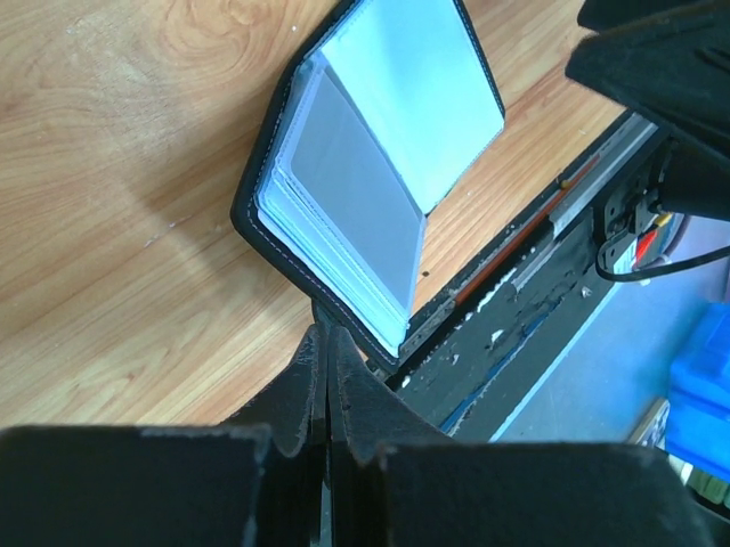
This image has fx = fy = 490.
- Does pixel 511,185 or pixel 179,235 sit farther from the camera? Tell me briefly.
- It would be pixel 511,185.
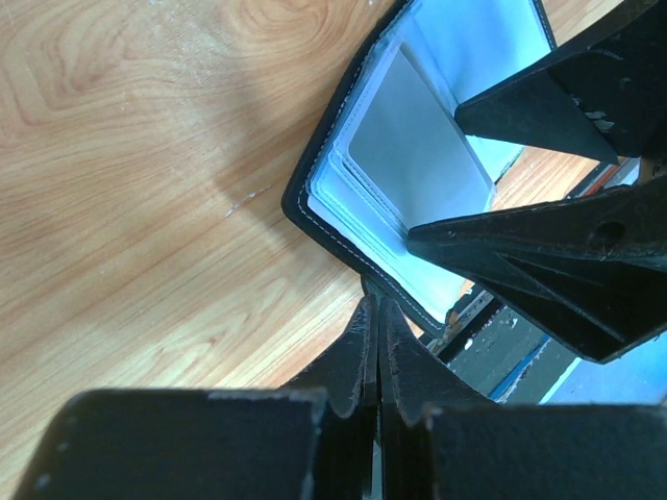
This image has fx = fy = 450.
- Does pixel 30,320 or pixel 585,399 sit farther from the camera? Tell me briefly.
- It would be pixel 585,399.
